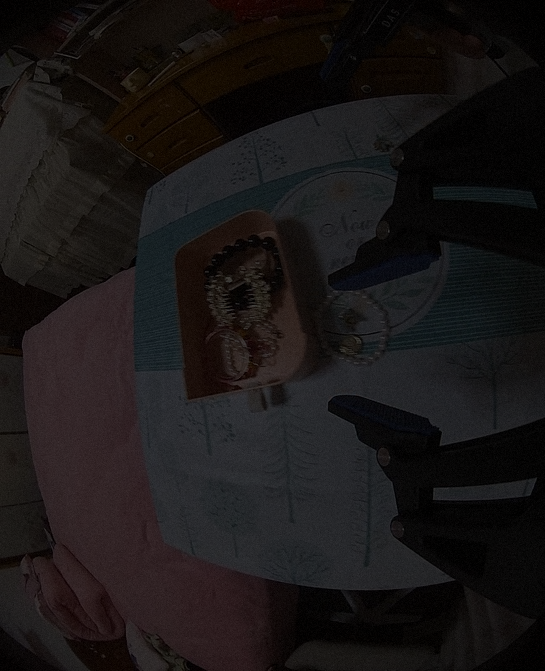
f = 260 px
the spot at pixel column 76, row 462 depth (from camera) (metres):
0.699
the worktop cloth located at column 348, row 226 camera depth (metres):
0.243
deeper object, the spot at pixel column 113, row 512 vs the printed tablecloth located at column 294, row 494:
spot at pixel column 113, row 512
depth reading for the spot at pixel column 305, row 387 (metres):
0.248
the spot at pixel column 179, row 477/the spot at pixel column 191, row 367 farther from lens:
spot at pixel column 179, row 477
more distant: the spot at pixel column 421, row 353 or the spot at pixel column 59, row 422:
spot at pixel column 59, row 422
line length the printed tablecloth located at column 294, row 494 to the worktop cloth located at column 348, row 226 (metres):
0.291
